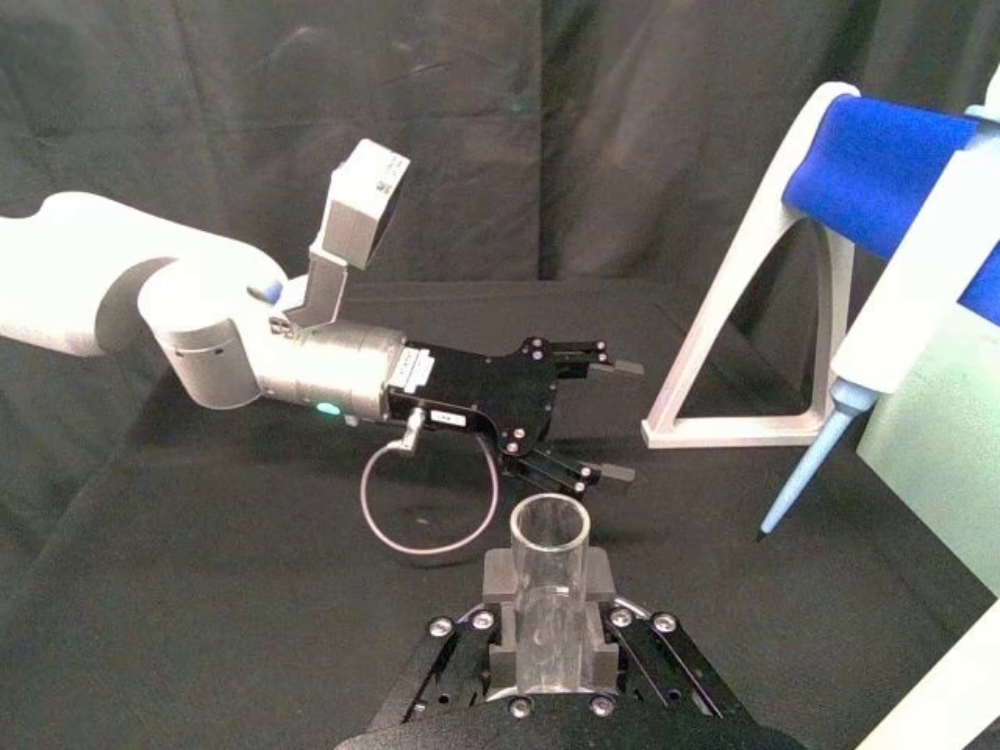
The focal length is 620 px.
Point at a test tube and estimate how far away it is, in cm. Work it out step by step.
Position in the image: (550, 524)
Edges: (514, 593), (585, 593)
Size in the image = 585 − 514 = 71 px
Real size ≈ 1.6 cm
Depth = focal length × real size / size in the image = 620 × 1.6 / 71 = 14.0 cm
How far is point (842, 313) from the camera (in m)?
0.457
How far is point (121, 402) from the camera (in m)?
0.881
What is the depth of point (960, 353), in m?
0.732
